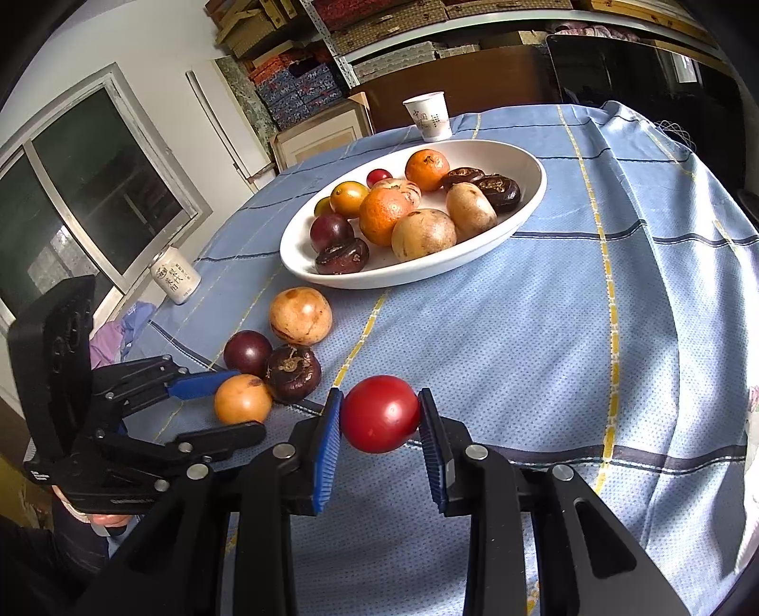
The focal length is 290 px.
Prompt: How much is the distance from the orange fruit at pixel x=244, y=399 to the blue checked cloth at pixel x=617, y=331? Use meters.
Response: 0.224 meters

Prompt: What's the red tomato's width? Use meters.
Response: 0.033 meters

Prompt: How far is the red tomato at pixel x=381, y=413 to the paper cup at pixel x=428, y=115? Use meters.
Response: 0.475 meters

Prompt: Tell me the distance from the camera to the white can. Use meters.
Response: 0.376 meters

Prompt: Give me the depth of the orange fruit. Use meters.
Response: 0.164 meters

